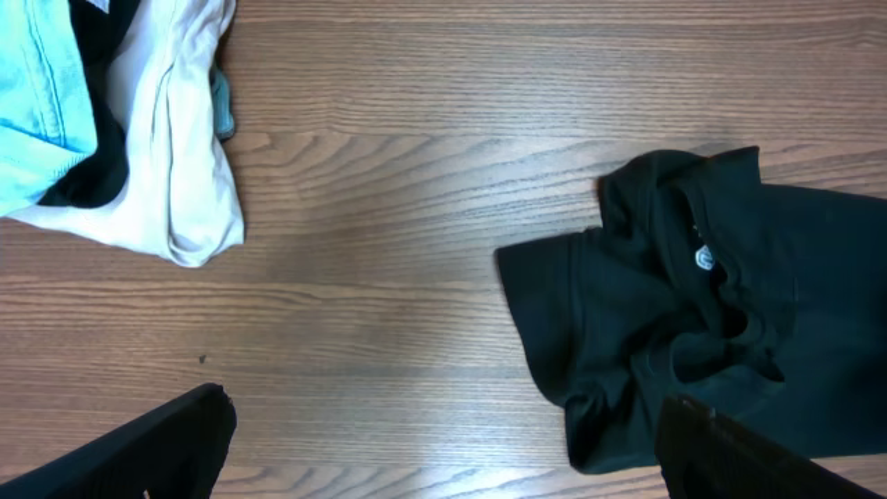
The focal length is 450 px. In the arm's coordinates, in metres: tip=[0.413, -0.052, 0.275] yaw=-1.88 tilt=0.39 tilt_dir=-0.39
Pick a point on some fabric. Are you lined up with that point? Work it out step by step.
Fabric: at (173, 219)
Spot straight below the gripper: (432, 268)
Offset right in the picture ≈ -0.195 m
Offset up in the picture ≈ 0.038 m
Picture right, in the arm's axes = (cos(yaw), sin(yaw)) = (cos(-1.88), sin(-1.88)) = (-0.304, -0.953)
Picture up, in the arm's axes = (-sin(yaw), cos(yaw)) = (0.953, -0.304)
Move = offset right × picture right + offset up × picture up = -0.195 × (-0.304, -0.953) + 0.038 × (0.953, -0.304) = (0.095, 0.174) m
Target = tip + move = (0.413, -0.052) + (0.095, 0.174) = (0.508, 0.122) m
Distance to move = √(0.095² + 0.174²) = 0.198 m
Lined up (within 0.02 m)? 0.198 ≥ 0.02, so no
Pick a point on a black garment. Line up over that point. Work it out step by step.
Black garment: at (707, 300)
Spot straight below the gripper: (432, 268)
Offset right in the picture ≈ 0.217 m
Offset up in the picture ≈ -0.020 m
Picture right, in the arm's axes = (cos(yaw), sin(yaw)) = (cos(-1.88), sin(-1.88)) = (-0.304, -0.953)
Picture up, in the arm's axes = (-sin(yaw), cos(yaw)) = (0.953, -0.304)
Move = offset right × picture right + offset up × picture up = 0.217 × (-0.304, -0.953) + (-0.020) × (0.953, -0.304) = (-0.085, -0.201) m
Target = tip + move = (0.413, -0.052) + (-0.085, -0.201) = (0.328, -0.253) m
Distance to move = √((-0.085)² + (-0.201)²) = 0.218 m
Lined up to begin with (within 0.02 m)? 0.218 ≥ 0.02, so no
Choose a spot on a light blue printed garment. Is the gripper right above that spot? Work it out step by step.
Light blue printed garment: at (47, 126)
Spot straight below the gripper: (432, 268)
Offset right in the picture ≈ -0.215 m
Offset up in the picture ≈ 0.089 m
Picture right, in the arm's axes = (cos(yaw), sin(yaw)) = (cos(-1.88), sin(-1.88)) = (-0.304, -0.953)
Picture up, in the arm's axes = (-sin(yaw), cos(yaw)) = (0.953, -0.304)
Move = offset right × picture right + offset up × picture up = -0.215 × (-0.304, -0.953) + 0.089 × (0.953, -0.304) = (0.150, 0.178) m
Target = tip + move = (0.413, -0.052) + (0.150, 0.178) = (0.563, 0.126) m
Distance to move = √(0.150² + 0.178²) = 0.233 m
Lined up (within 0.02 m)? 0.233 ≥ 0.02, so no
